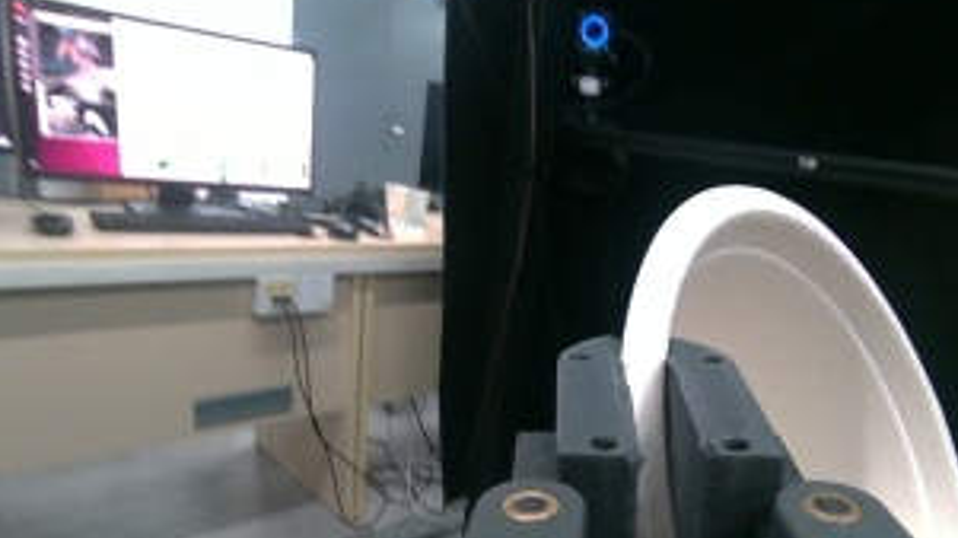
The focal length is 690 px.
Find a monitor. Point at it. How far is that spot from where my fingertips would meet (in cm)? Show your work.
Where the fingertips would meet: at (629, 405), depth ≈ 11.4 cm
Monitor: at (163, 106), depth ≈ 155.0 cm
Forward = object depth - fingertip depth = 155.0 - 11.4 = 143.6 cm
Right of the fingertips ≈ -93.1 cm
Down from the fingertips ≈ -58.1 cm
Distance = √(forward² + right² + down²) = √(143.6² + (-93.1)² + (-58.1)²) = 180.7 cm
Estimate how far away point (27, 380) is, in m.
1.227
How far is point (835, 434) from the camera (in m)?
0.214
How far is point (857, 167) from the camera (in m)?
1.107
